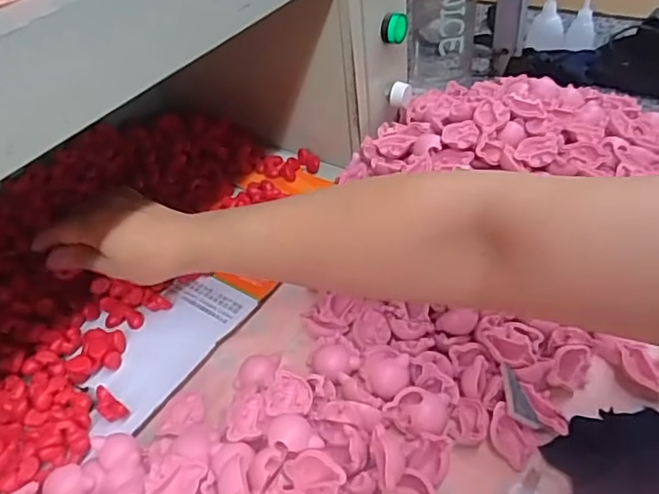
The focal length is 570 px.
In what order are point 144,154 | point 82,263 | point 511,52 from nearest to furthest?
point 82,263, point 144,154, point 511,52

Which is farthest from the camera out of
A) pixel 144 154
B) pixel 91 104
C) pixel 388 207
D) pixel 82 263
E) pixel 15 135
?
pixel 144 154

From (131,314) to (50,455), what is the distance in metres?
0.123

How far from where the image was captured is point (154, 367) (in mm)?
430

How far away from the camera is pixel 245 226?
38.8 centimetres

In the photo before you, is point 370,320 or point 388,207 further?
point 370,320

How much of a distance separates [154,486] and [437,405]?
18.2 centimetres

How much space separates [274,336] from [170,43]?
9.50 inches

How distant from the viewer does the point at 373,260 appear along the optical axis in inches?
14.20

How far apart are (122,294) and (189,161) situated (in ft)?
0.614

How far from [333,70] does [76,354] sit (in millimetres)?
323

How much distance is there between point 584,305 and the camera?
0.297 meters

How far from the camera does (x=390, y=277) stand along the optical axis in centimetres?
36.3

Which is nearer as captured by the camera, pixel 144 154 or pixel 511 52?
pixel 144 154

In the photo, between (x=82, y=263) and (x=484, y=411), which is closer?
(x=484, y=411)

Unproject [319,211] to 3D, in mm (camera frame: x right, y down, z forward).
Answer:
(-7, -24, 367)

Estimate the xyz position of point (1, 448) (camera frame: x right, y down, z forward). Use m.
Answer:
(-0.217, 0.132, 0.374)

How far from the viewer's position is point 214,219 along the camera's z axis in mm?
404

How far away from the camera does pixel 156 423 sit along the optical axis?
0.395m

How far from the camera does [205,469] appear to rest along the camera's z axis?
13.21 inches

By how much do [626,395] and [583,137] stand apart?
224 millimetres

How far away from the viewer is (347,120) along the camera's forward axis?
0.528 meters

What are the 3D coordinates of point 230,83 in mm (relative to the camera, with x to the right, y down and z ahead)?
(-103, -169, 568)
